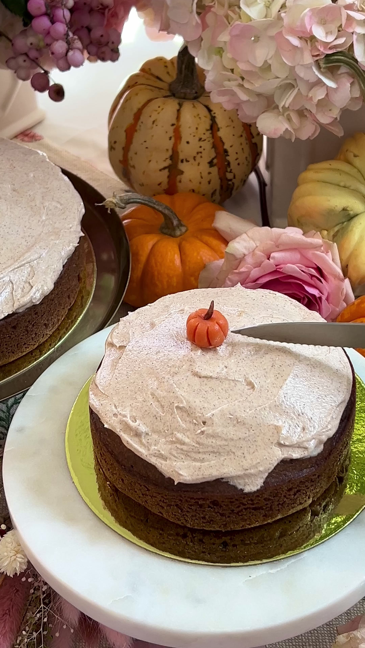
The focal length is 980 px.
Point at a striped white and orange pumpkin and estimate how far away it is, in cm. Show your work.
Location: (178, 134)
Endpoints: (120, 91), (243, 182)
Apparent size = sqrt((243 - 120)^2 + (182 - 91)^2) = 153 px
True size: about 12.2 cm
Depth = focal length * true size / apparent size = 980 * 12.2 / 153 = 78.1 cm
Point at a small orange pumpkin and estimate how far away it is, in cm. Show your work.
Location: (167, 242)
Endpoints: (148, 303), (182, 193)
Apparent size = sqrt((182 - 148)^2 + (303 - 193)^2) = 115 px
True size: about 8.6 cm
Depth = focal length * true size / apparent size = 980 * 8.6 / 115 = 73.3 cm
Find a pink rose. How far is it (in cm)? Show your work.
Location: (280, 265)
Endpoints: (214, 226), (351, 287)
Apparent size = sqrt((351 - 214)^2 + (287 - 226)^2) = 150 px
True size: about 10.0 cm
Depth = focal length * true size / apparent size = 980 * 10.0 / 150 = 65.3 cm
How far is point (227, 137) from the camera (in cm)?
77.0
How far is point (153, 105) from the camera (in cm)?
77.0
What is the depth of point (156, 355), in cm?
55.7
